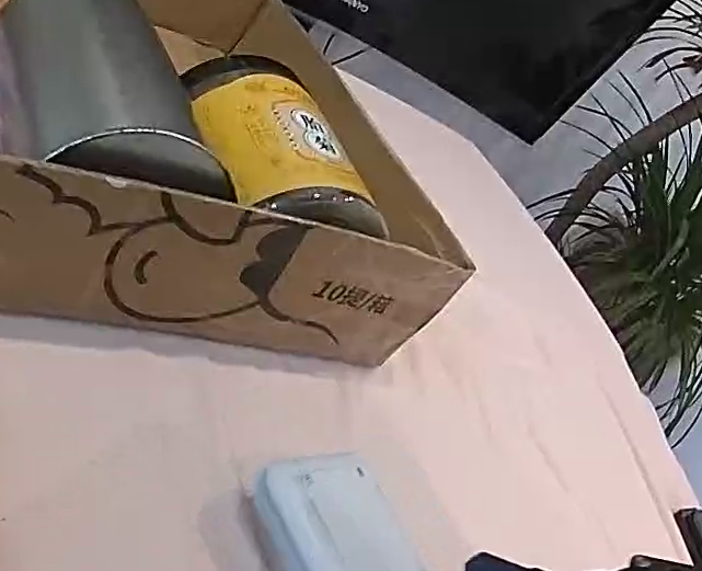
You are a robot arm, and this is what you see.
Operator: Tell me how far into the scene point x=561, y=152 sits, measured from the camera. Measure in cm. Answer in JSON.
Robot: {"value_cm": 155}
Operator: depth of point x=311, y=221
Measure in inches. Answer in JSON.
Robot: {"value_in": 10}
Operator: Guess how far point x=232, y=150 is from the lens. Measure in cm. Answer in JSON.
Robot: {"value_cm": 26}
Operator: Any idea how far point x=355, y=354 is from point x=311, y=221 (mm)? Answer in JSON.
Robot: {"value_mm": 106}
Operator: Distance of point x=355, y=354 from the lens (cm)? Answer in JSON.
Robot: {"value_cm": 34}
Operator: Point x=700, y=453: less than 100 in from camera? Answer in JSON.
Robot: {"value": true}
